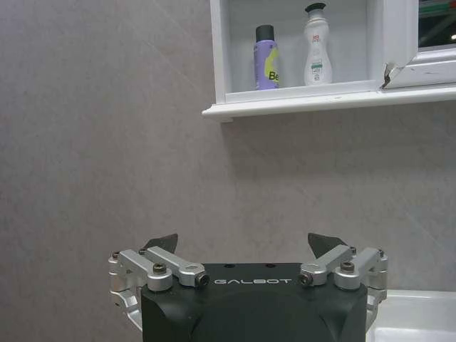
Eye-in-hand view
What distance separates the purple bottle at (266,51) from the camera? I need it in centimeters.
49.1 cm.
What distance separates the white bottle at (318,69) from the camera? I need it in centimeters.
48.0 cm.
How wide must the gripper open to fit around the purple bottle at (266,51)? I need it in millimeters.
42 mm.
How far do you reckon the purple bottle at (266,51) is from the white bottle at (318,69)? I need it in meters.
0.097 m.
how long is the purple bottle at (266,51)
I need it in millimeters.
111 mm.
